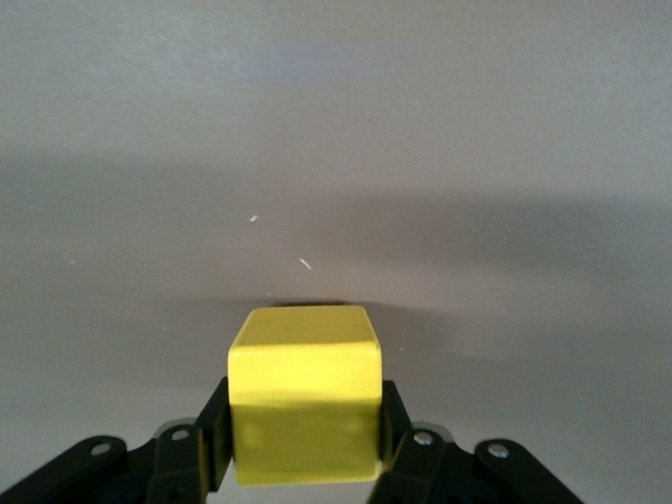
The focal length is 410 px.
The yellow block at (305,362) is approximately 5.0 cm in width.
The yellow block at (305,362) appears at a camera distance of 13.4 cm.
